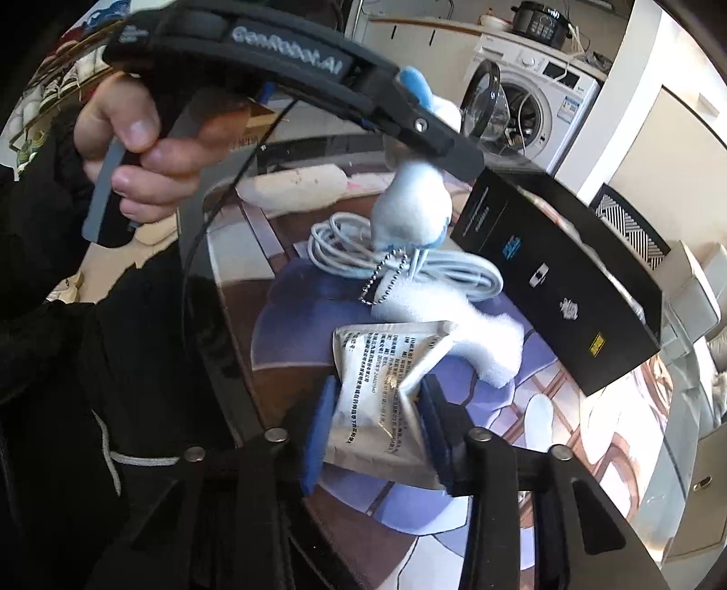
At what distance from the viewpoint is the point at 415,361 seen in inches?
4.68

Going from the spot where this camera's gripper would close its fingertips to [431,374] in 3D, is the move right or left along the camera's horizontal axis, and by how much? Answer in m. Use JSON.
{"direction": "right", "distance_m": 0.022}

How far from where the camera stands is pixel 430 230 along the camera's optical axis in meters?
0.112

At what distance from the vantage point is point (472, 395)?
148 mm

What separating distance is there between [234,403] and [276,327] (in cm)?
4.8

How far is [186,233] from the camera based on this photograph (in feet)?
0.586

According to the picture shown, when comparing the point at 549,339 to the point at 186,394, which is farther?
the point at 549,339

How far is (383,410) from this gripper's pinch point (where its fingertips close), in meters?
0.020

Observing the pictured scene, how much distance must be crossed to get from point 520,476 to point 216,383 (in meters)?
0.138

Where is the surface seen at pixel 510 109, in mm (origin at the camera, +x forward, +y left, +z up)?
(870, -588, 903)

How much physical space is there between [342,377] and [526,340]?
0.446 feet

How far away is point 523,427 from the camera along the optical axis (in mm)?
141

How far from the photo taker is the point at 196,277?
0.509ft

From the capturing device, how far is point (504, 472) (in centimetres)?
5.8

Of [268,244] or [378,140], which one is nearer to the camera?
[268,244]

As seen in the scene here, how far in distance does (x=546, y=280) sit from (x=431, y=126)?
132mm

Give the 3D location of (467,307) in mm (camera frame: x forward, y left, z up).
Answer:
(155, -52, 4)

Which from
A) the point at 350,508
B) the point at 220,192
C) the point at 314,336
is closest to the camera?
the point at 350,508

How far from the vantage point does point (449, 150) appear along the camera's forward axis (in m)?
0.102

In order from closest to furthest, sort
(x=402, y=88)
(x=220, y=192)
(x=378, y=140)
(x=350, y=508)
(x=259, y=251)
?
(x=402, y=88), (x=350, y=508), (x=259, y=251), (x=220, y=192), (x=378, y=140)

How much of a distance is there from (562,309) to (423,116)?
0.152 meters

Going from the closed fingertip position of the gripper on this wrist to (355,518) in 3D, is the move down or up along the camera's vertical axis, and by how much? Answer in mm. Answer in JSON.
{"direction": "down", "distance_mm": 55}

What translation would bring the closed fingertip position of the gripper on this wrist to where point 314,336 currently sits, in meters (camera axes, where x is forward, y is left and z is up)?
(0.021, 0.035, 0.024)

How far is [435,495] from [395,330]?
0.277 ft

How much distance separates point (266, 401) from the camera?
0.124 meters

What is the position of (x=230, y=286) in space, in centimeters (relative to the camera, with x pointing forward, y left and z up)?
(15.7, 9.2, 1.8)

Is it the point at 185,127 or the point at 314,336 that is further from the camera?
the point at 314,336
